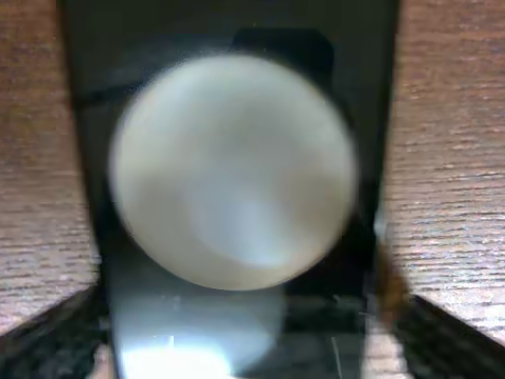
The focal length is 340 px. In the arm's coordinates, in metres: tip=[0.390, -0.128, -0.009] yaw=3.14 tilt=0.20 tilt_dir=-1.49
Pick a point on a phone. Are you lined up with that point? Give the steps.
Phone: pixel (280, 331)
Spot straight below the gripper: (254, 307)
Offset right in the picture ~ 0.008 m
Offset up in the picture ~ -0.008 m
Picture right, in the arm's axes = (cos(yaw), sin(yaw)) = (cos(3.14), sin(3.14)) = (-1.000, 0.002)
Picture up, in the arm's axes = (-sin(yaw), cos(yaw)) = (-0.002, -1.000)
Move = offset right * picture right + offset up * picture up = 0.008 * (-1.000, 0.002) + (-0.008) * (-0.002, -1.000) = (-0.008, 0.008) m
New position = tip + move = (0.390, -0.128) + (-0.008, 0.008) = (0.382, -0.120) m
Length of the move = sqrt((-0.008)**2 + 0.008**2) = 0.011 m
Lined up (within 0.02 m)? 0.011 < 0.02, so yes
